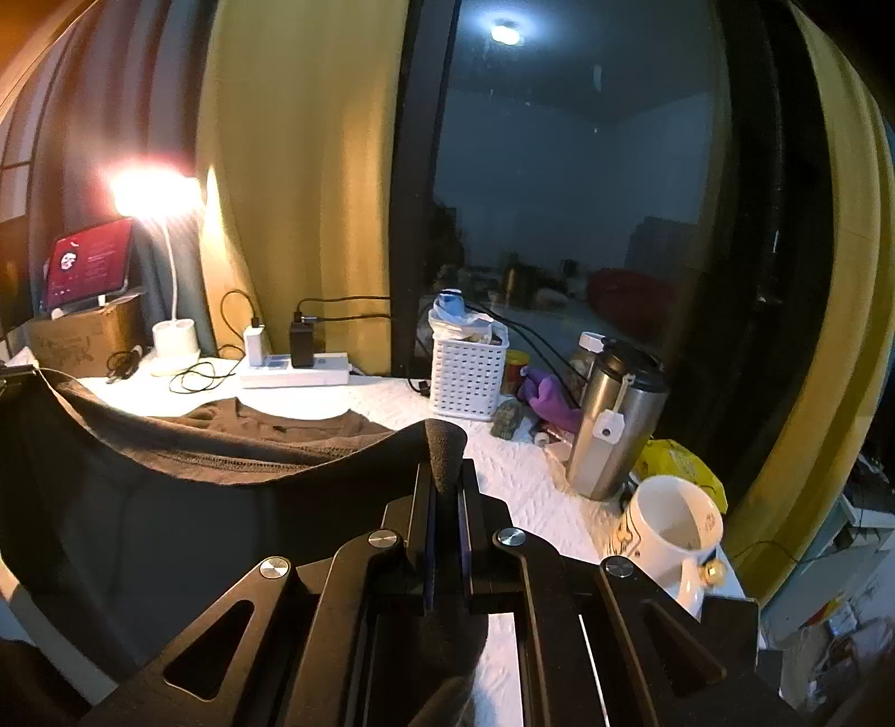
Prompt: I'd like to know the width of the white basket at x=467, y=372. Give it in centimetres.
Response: Just about 9.2 cm.

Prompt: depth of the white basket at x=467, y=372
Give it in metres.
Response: Depth: 0.452 m.

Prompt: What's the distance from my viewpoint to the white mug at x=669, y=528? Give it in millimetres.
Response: I'd estimate 275 mm.

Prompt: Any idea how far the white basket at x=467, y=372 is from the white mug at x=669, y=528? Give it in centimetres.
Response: ~31.0 cm

